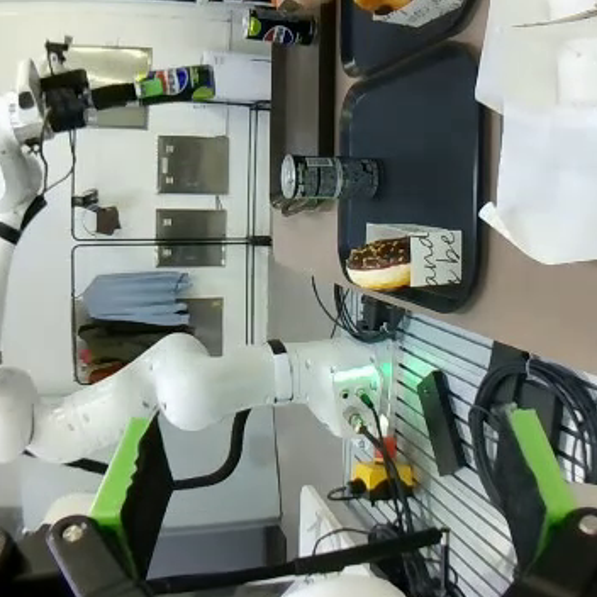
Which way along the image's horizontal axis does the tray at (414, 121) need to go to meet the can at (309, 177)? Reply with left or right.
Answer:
left
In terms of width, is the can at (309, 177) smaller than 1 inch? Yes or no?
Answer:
No
